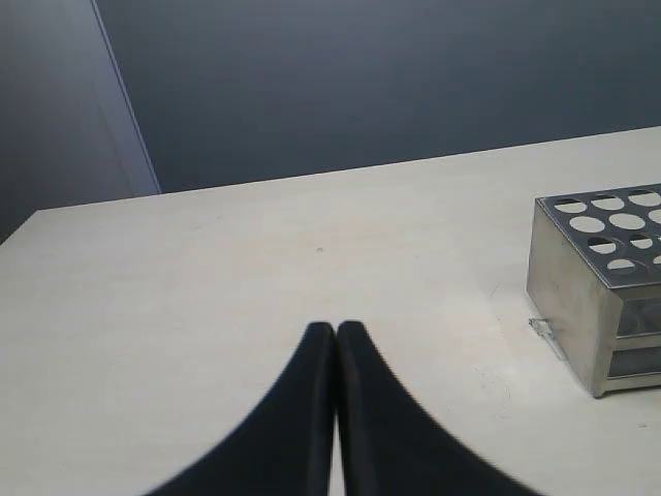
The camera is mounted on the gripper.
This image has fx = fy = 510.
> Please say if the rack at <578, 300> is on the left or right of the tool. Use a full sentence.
Compared with the jaws, the rack at <578, 300> is off to the right.
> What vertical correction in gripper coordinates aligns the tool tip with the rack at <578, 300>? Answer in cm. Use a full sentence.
For the arm to point straight at the rack at <578, 300>, its up/down shift in the gripper frame is 9.3 cm down.
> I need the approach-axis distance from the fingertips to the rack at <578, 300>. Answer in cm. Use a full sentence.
The axial distance from the jaws to the rack at <578, 300> is 19.8 cm.
